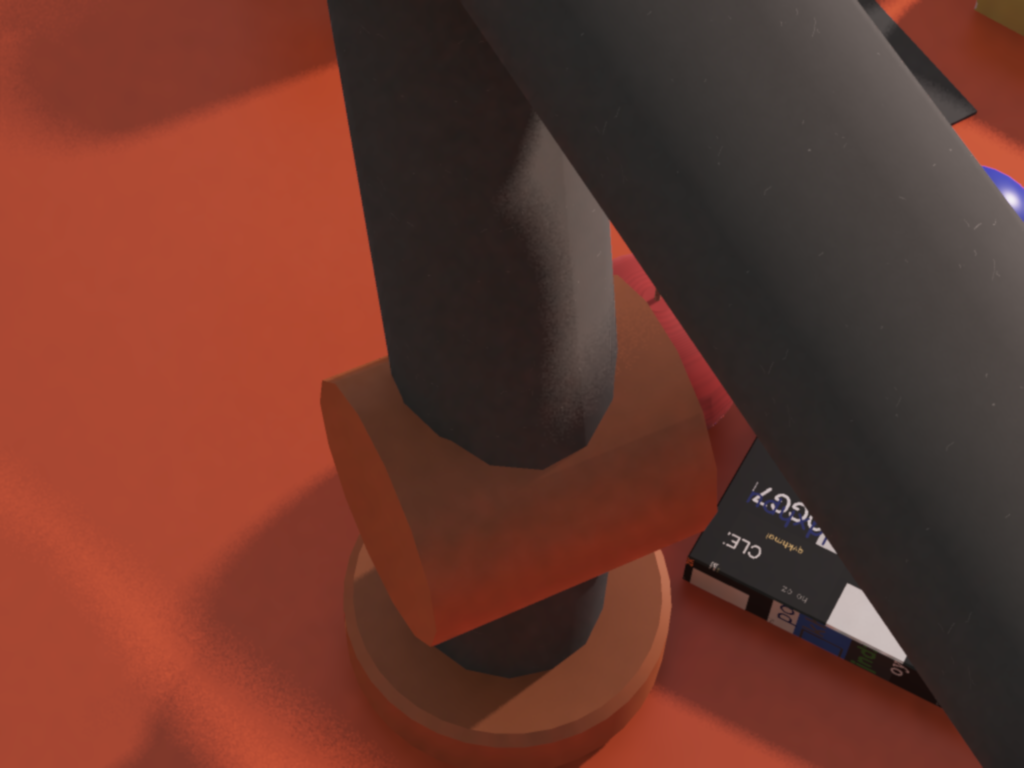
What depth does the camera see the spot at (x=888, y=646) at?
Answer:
32.4 in
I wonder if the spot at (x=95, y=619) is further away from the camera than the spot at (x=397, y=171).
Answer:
Yes
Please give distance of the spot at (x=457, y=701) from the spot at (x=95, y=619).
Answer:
6.3 in
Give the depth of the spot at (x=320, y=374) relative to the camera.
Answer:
35.8 in
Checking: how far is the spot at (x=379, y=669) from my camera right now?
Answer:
31.4 in
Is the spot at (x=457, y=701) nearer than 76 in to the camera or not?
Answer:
Yes
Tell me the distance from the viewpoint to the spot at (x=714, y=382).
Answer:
33.2 in
